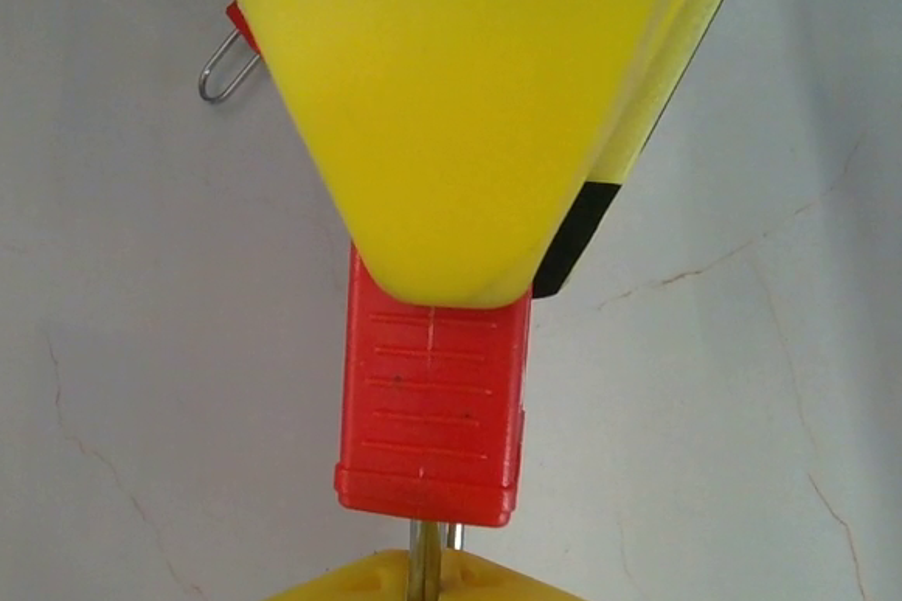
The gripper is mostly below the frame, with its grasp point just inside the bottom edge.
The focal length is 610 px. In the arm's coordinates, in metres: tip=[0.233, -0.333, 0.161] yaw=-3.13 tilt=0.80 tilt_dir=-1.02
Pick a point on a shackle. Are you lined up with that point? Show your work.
Shackle: at (421, 541)
Spot straight below the gripper: (610, 526)
Gap right in the picture ~ 0.007 m, ignoring height (the point only appears left of the landing spot because of the viewpoint)
Gap up in the picture ~ 0.008 m, ignoring height (the point only appears below the landing spot because of the viewpoint)
Picture right, in the arm's axes = (cos(yaw), sin(yaw)) = (cos(-3.13), sin(-3.13)) = (-1.000, -0.012)
Picture up, in the arm's axes = (-sin(yaw), cos(yaw)) = (0.012, -1.000)
Move = gap right * picture right + gap up * picture up = 0.007 * (-1.000, -0.012) + 0.008 * (0.012, -1.000) = (-0.007, -0.008) m
Goal = tip + move = (0.233, -0.333) + (-0.007, -0.008) = (0.226, -0.341) m
Length of the move = sqrt((-0.007)**2 + (-0.008)**2) = 0.011 m
Lined up (within 0.02 m)? 0.011 < 0.02, so yes
